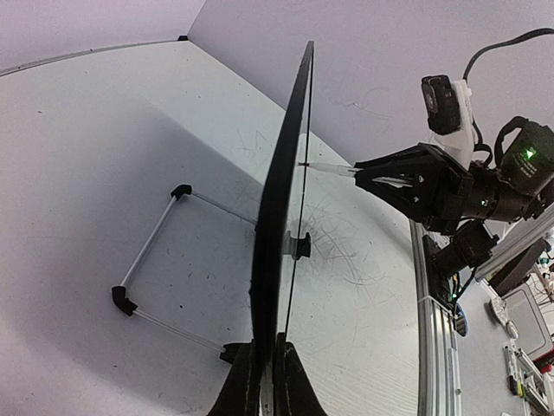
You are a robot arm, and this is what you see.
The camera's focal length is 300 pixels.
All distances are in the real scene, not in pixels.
> How distant is the point at column 156, row 162 from the point at column 319, row 98? No need to be exact.
About 45 centimeters
> Estimate, in the real 3D scene, the distance from the point at column 50, row 25 to the point at column 441, row 35. No need to be exact.
About 73 centimeters
> Estimate the distance between the camera and the point at column 441, row 35. No need to be exact.
About 49 centimeters
> does the point at column 319, row 98 sit closer to the lens than the point at column 472, row 217 does
Write 1 for yes and 0 for no.
0
> The point at column 147, row 78 from the point at column 217, row 198, distance? No need to be exact.
About 26 centimeters
